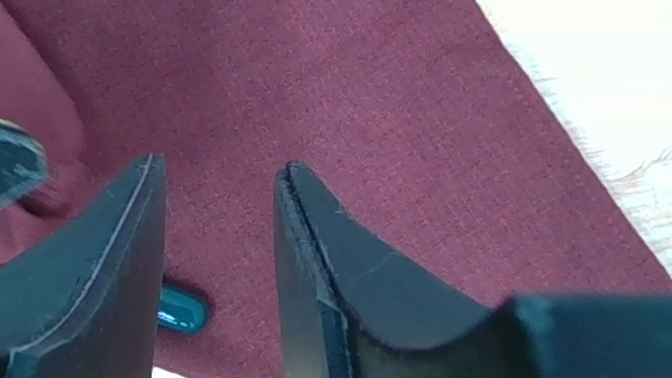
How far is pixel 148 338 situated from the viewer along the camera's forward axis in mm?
119

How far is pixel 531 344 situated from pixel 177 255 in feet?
0.961

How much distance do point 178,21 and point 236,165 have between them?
65 millimetres

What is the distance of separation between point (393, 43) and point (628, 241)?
115 mm

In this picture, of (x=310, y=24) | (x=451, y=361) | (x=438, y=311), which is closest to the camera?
(x=451, y=361)

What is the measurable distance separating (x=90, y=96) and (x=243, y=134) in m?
0.067

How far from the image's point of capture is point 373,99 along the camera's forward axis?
31.6cm

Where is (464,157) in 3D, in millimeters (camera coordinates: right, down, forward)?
(49, -13, 317)

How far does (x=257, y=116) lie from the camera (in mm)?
317

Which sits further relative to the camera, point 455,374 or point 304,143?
point 304,143

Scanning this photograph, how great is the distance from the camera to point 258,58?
0.316 metres

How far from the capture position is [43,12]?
315mm

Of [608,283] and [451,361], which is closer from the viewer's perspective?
[451,361]

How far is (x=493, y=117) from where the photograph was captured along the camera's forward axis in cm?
31.6

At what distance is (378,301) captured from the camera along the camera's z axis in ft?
0.276

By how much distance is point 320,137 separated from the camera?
1.040 feet

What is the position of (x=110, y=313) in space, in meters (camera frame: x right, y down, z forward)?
(-0.025, 0.014, 0.085)

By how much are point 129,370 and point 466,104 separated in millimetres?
235

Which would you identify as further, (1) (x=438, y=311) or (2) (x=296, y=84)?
(2) (x=296, y=84)

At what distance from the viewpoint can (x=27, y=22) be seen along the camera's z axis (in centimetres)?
31.6

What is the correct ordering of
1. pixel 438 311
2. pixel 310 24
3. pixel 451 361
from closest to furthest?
1. pixel 451 361
2. pixel 438 311
3. pixel 310 24

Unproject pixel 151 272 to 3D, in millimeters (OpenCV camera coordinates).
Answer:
(-29, 13, 121)
